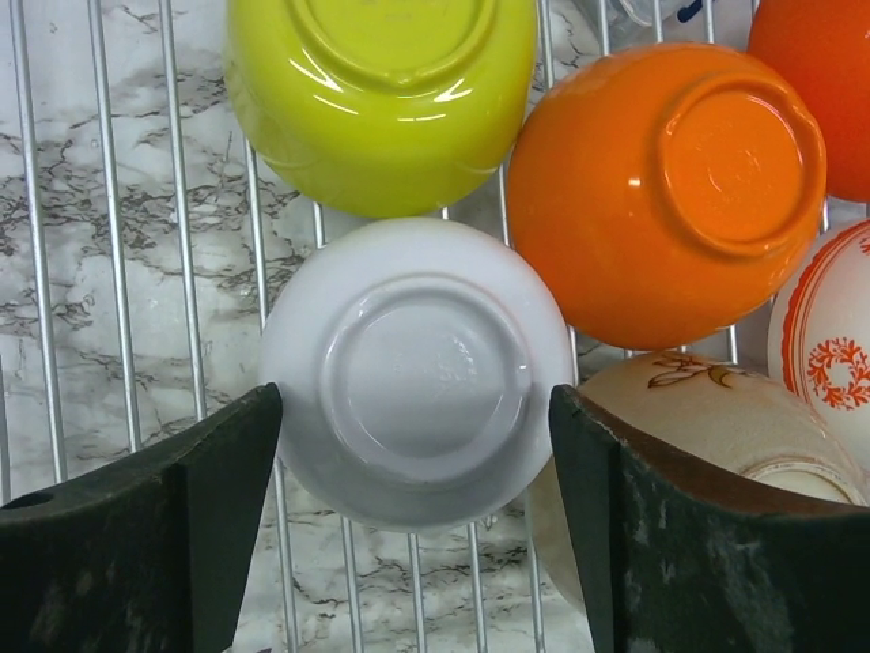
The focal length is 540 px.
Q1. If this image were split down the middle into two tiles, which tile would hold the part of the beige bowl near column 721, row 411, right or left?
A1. Right.

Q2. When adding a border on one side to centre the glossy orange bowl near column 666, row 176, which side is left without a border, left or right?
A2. Left.

